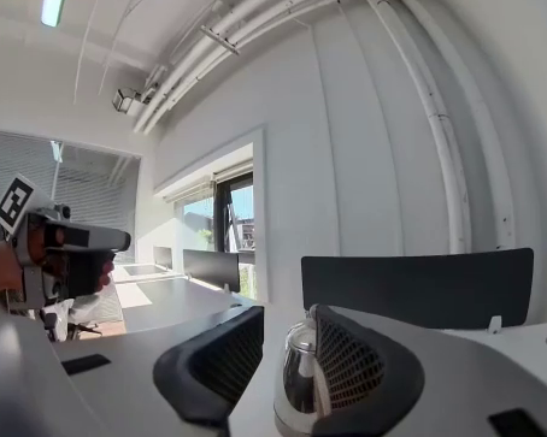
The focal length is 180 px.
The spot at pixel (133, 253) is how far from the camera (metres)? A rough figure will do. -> 2.27 m
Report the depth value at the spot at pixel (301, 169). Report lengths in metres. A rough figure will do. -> 1.05 m
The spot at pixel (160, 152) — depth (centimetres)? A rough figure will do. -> 255 cm
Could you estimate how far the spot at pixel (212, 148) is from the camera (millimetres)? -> 1637 mm
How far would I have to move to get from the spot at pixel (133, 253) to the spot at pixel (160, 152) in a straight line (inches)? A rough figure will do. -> 62 in
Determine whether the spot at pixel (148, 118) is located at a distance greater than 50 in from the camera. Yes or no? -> Yes
